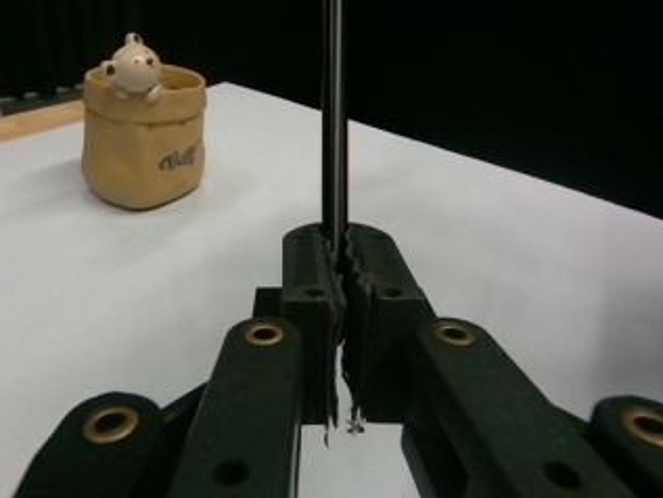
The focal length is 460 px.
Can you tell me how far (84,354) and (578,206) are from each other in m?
0.426

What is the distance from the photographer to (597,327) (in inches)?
11.28

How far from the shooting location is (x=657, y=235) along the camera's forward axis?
415 millimetres

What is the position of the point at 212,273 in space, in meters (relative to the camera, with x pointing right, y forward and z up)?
(-0.069, 0.257, -0.014)

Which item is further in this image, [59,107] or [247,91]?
[247,91]

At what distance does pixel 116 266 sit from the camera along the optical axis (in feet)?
0.803

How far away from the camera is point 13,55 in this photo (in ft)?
6.256

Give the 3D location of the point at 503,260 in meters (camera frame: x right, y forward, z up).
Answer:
(0.120, 0.332, -0.008)

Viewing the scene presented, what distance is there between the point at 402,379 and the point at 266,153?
35.7cm

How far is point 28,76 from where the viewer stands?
1.992 metres

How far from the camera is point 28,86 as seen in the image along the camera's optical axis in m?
2.006

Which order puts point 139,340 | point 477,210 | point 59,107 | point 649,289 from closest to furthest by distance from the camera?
point 139,340
point 649,289
point 477,210
point 59,107

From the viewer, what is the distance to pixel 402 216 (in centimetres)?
35.8

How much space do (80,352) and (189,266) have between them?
8.0cm

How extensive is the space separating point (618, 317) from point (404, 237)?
0.462ft

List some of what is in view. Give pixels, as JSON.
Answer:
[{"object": "pen", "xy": [333, 124]}]

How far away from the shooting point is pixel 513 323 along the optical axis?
274 mm

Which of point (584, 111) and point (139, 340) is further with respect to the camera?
point (584, 111)
